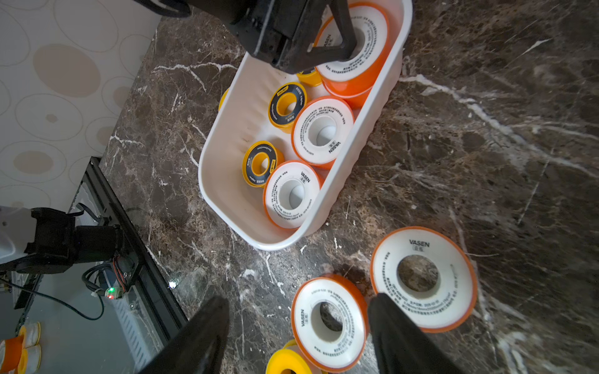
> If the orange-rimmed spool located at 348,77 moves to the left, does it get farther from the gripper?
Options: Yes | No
No
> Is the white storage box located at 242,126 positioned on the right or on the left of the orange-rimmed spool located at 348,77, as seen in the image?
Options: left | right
left
